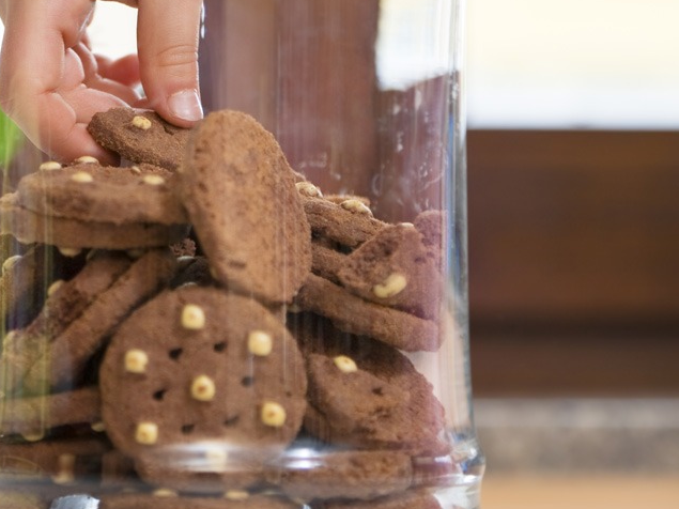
Question: How much is the width of the cookie at column 202, row 388?
Answer: 5.4 cm

Question: distance the glass jar at column 229, row 222 and the cookie at column 202, row 388
Answer: 4.4 cm

